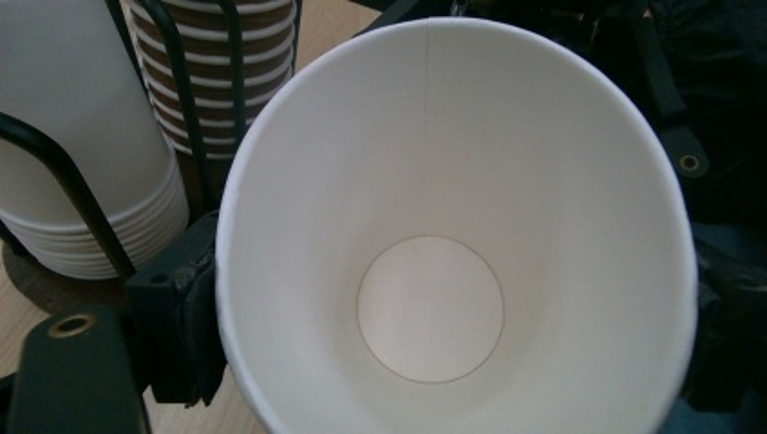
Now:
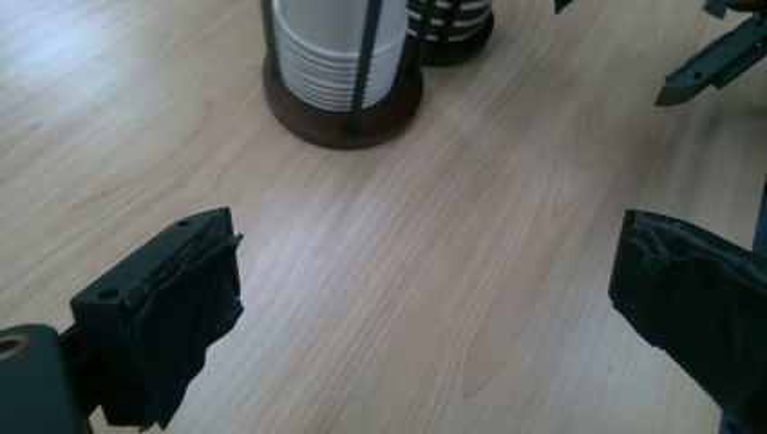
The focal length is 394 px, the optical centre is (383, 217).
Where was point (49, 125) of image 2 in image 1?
out of view
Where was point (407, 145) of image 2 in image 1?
hidden
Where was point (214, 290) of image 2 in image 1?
on the gripper
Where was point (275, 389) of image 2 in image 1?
out of view
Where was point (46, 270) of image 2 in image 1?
out of view
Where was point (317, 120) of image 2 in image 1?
[90, 295]
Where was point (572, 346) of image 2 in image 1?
out of view
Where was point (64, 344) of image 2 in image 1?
on the gripper
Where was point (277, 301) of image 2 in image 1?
out of view
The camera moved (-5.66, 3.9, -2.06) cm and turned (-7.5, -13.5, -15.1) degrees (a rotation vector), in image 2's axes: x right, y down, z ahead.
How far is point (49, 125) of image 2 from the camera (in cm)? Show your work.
Same point in image 1: out of view, so can't triangulate
Estimated depth ≈ 22.6 cm
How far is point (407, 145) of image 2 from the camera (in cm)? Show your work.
Same point in image 1: hidden, so can't triangulate
Estimated depth ≈ 25.9 cm
